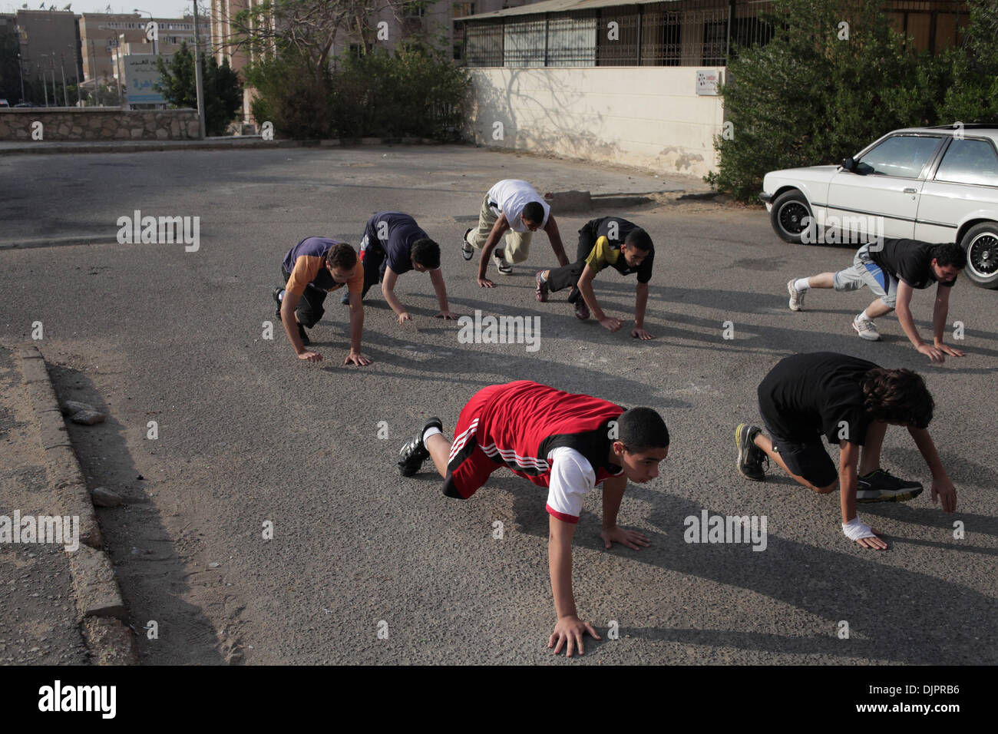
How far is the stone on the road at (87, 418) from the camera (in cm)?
574.6
